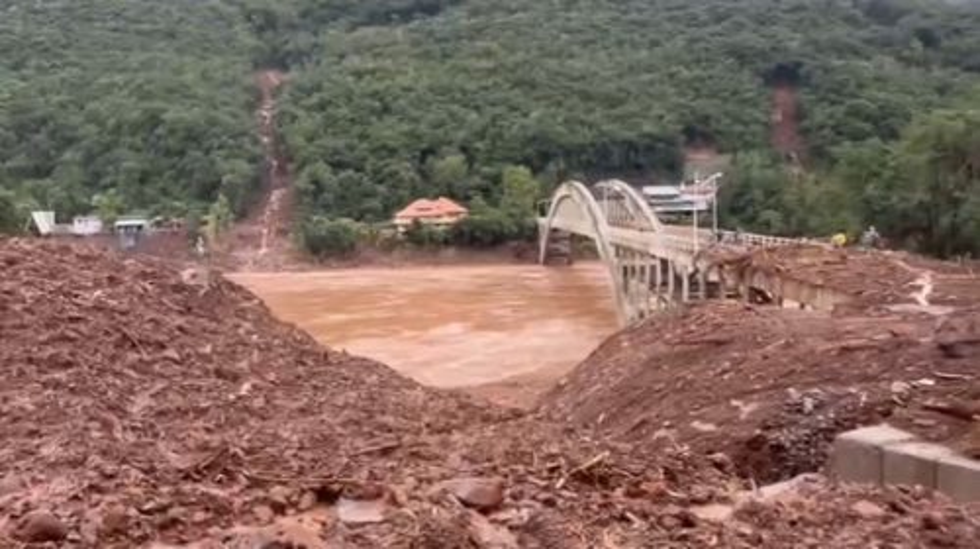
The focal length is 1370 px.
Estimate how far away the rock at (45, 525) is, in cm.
444.5
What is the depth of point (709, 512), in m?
5.133
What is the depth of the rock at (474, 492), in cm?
490.2
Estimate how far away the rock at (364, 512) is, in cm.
483.2
